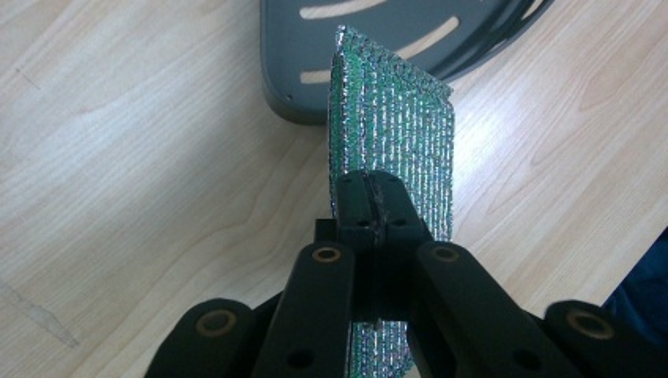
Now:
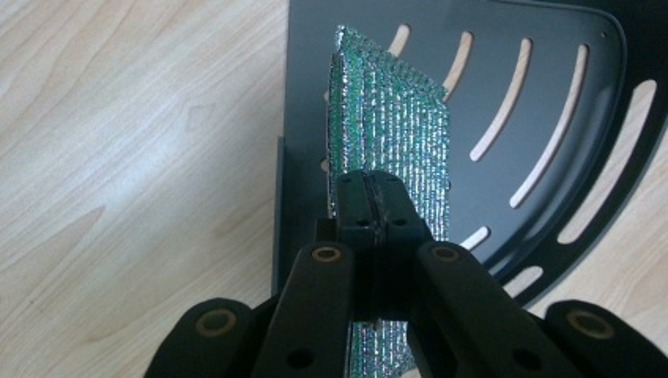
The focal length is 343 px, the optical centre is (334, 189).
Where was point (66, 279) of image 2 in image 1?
[52, 50]
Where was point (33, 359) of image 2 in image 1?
[24, 130]
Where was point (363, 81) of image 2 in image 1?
moved
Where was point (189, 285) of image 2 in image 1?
[177, 62]
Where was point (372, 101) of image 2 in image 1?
moved
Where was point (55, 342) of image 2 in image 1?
[45, 114]
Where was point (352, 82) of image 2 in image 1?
moved
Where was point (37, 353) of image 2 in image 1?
[27, 124]
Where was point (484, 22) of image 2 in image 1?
out of view
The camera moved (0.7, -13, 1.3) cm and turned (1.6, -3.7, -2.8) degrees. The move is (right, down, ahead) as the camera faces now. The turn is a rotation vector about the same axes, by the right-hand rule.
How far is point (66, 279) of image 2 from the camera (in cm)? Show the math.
Match in image 1: (52, 50)
Lens distortion: small
Without the rotation = (52, 50) rotated by (-1.6, 3.7, 2.8) degrees = (96, 55)
Disparity in y = 55 - 279 = -224 px
Pixels from centre = 55 - 189 = -134 px
Depth = (focal length * move down - pixels from centre * move ahead) / disparity = (343 * (-13) - (-134) * 1.3) / (-224) = (-4459 - (-174.2)) / (-224) = -4284.8 / (-224) = 19.1 cm
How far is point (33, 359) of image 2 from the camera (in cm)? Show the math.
Match in image 1: (24, 130)
Lens distortion: small
Without the rotation = (24, 130) rotated by (-1.6, 3.7, 2.8) degrees = (66, 129)
Disparity in y = 129 - 359 = -230 px
Pixels from centre = 129 - 189 = -60 px
Depth = (focal length * move down - pixels from centre * move ahead) / disparity = (343 * (-13) - (-60) * 1.3) / (-230) = (-4459 - (-78)) / (-230) = -4381 / (-230) = 19.0 cm
